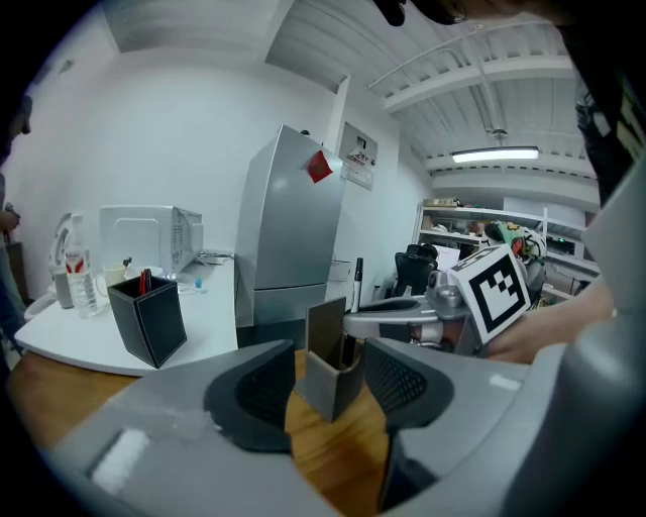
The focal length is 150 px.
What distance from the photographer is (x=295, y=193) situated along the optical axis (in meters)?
0.706

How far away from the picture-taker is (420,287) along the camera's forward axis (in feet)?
5.029

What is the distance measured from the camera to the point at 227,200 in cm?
98.3

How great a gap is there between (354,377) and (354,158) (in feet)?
5.140

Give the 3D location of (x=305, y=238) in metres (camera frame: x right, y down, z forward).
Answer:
(-0.115, -0.128, 0.812)

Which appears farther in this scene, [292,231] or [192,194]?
[192,194]

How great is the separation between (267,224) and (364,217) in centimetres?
107.4

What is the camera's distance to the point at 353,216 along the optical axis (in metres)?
1.390

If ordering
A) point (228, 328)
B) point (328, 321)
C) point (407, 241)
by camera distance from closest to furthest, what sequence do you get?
point (328, 321)
point (228, 328)
point (407, 241)

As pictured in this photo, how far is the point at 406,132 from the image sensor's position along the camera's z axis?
1725mm

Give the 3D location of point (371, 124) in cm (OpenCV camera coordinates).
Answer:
(47.7, -145.6, 125.1)

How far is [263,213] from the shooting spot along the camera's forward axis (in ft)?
2.076

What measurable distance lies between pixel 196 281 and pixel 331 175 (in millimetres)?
841

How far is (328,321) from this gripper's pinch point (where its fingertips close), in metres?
0.090

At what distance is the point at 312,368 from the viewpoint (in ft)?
0.536

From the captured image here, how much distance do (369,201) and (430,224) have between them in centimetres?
148.7

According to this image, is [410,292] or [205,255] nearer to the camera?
[205,255]

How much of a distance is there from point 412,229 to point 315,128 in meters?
2.089

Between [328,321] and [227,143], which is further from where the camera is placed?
[227,143]

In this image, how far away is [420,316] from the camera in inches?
4.27

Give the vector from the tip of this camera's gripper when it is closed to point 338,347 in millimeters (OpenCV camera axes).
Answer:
(10, 77, 105)

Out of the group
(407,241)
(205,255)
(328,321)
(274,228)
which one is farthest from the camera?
(407,241)

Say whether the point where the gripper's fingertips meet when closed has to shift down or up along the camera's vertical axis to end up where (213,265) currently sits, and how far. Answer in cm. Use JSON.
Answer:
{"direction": "up", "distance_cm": 4.0}

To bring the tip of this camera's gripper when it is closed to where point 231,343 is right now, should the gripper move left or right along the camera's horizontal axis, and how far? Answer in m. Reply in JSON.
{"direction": "left", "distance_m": 0.183}

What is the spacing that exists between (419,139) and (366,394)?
3.001m

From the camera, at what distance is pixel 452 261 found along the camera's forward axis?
168.5 centimetres

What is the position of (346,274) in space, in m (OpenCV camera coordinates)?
(0.199, 0.117, 1.502)
